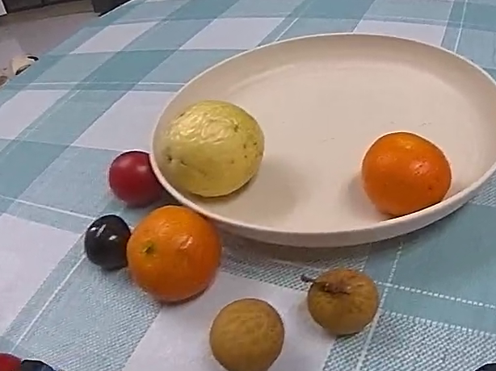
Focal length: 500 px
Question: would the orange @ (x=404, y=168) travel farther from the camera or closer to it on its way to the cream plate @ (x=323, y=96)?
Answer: farther

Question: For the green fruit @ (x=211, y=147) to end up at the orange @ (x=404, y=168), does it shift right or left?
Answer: right

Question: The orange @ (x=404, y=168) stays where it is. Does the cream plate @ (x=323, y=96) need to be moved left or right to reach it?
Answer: right

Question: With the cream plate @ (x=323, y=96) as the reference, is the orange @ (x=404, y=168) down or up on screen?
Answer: down

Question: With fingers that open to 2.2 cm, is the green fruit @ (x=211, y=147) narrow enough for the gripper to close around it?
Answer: no

